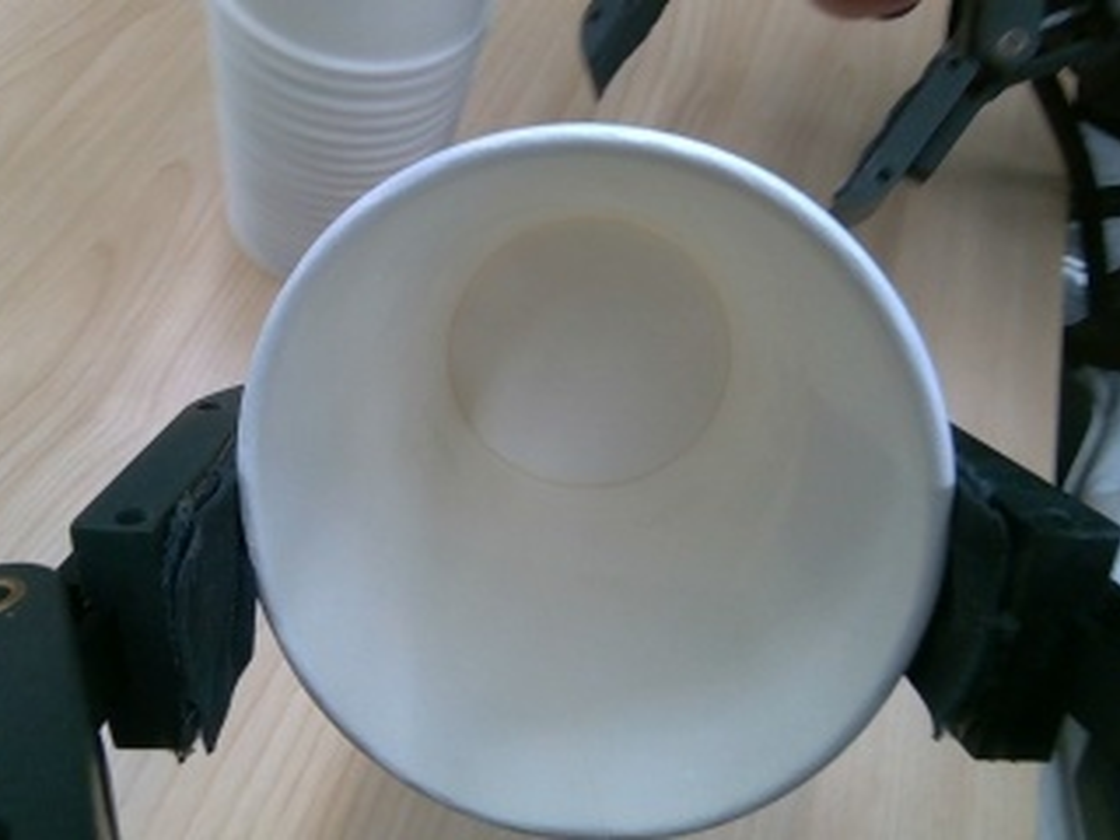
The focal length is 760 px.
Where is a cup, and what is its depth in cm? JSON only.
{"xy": [596, 453], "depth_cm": 14.3}
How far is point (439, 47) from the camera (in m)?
0.184
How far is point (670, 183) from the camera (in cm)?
7.9
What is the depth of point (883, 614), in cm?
8.0
